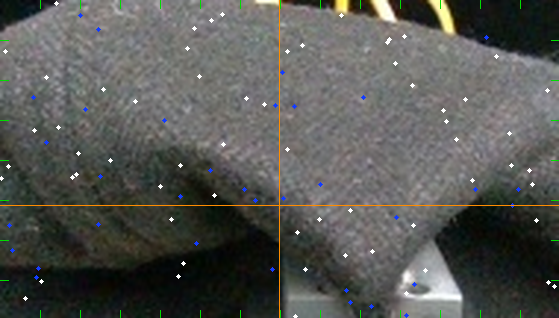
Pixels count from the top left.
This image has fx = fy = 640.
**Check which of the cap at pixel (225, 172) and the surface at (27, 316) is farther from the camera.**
The surface at (27, 316).

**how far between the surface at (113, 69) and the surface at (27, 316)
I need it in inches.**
2 inches.

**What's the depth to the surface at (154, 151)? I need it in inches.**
3 inches.

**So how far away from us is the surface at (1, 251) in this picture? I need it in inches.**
3 inches.

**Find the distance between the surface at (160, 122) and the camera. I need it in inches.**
3 inches.

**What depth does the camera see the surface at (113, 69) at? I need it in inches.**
3 inches.

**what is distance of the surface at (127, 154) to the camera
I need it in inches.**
3 inches.

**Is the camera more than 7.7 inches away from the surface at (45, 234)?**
No.

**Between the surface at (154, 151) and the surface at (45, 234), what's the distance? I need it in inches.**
1 inch.

